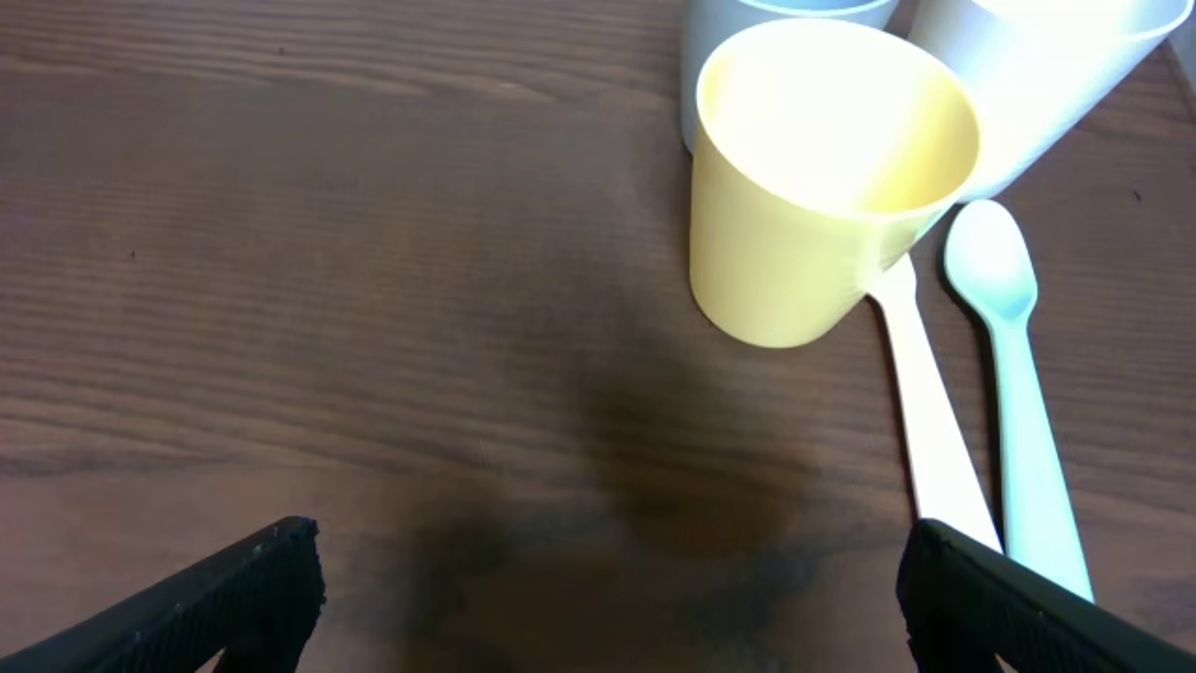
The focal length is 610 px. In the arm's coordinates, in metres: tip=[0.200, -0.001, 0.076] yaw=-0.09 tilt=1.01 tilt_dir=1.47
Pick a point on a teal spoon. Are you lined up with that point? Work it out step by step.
Teal spoon: at (991, 272)
Going straight down, the gripper lands at: (590, 622)
Gap right in the picture ≈ 0.150 m
Gap up in the picture ≈ 0.121 m
Picture right, in the arm's axes = (cos(yaw), sin(yaw)) = (cos(-0.09), sin(-0.09)) = (0.996, -0.090)
Picture up, in the arm's axes = (-sin(yaw), cos(yaw)) = (0.090, 0.996)
Move = gap right × picture right + gap up × picture up = 0.150 × (0.996, -0.090) + 0.121 × (0.090, 0.996) = (0.160, 0.107) m
New position = tip + move = (0.200, -0.001) + (0.160, 0.107) = (0.360, 0.106) m
Length of the move = √(0.160² + 0.107²) = 0.192 m
Lined up (within 0.02 m)? 0.192 ≥ 0.02, so no
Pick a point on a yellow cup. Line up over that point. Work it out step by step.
Yellow cup: at (836, 148)
Going straight down, the gripper lands at: (590, 622)
Gap right in the picture ≈ 0.081 m
Gap up in the picture ≈ 0.141 m
Picture right, in the arm's axes = (cos(yaw), sin(yaw)) = (cos(-0.09), sin(-0.09)) = (0.996, -0.090)
Picture up, in the arm's axes = (-sin(yaw), cos(yaw)) = (0.090, 0.996)
Move = gap right × picture right + gap up × picture up = 0.081 × (0.996, -0.090) + 0.141 × (0.090, 0.996) = (0.093, 0.133) m
New position = tip + move = (0.200, -0.001) + (0.093, 0.133) = (0.293, 0.132) m
Length of the move = √(0.093² + 0.133²) = 0.162 m
Already lined up (within 0.02 m)? 0.162 ≥ 0.02, so no
